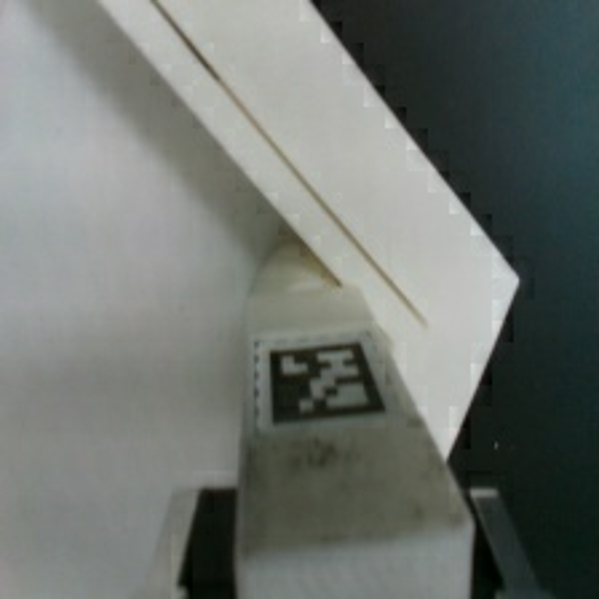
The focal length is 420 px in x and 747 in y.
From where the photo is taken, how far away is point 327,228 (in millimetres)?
113

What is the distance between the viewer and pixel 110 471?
0.145 m

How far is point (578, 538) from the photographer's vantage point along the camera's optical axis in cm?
18.2

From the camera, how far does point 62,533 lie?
5.74 inches

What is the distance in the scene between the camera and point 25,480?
0.462 feet

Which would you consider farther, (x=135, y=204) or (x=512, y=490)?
(x=512, y=490)

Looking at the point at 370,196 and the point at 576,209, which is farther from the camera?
the point at 576,209

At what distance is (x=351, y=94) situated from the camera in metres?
0.108

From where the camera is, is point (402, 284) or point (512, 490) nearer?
point (402, 284)

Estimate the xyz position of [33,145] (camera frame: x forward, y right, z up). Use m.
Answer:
(0.125, -0.080, 0.025)

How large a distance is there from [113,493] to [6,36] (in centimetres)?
8.6

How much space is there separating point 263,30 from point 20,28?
2.86 inches

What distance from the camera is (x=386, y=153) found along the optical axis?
4.41 inches

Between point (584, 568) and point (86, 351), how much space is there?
0.678ft

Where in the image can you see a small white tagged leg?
[324,397]

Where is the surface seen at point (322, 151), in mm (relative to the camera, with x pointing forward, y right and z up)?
(109, 5, 21)

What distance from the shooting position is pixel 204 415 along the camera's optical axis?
0.146 m

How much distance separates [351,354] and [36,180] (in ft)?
0.330
